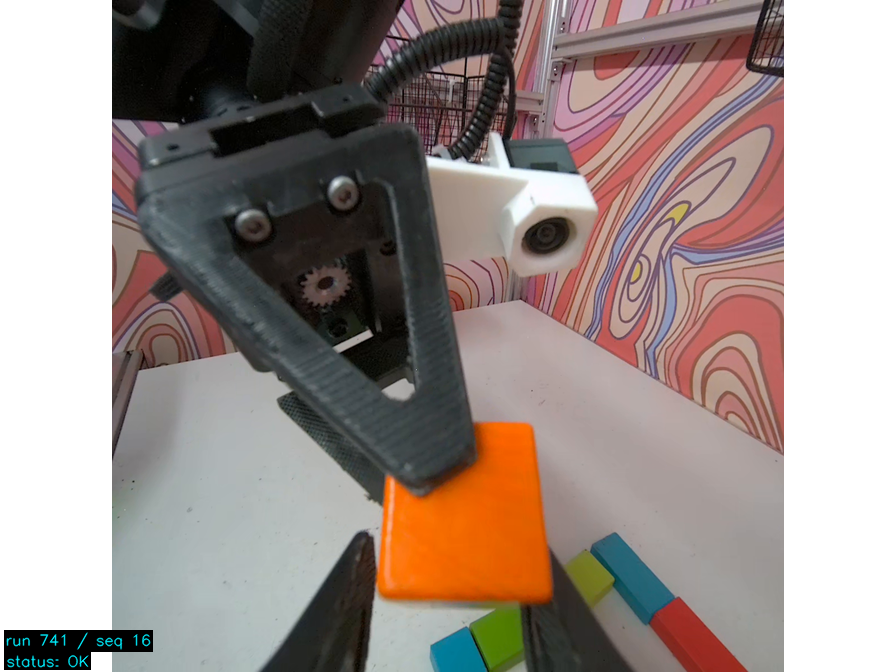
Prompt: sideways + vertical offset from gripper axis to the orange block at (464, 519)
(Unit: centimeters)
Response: Shift it 0.2 cm right and 2.3 cm up.

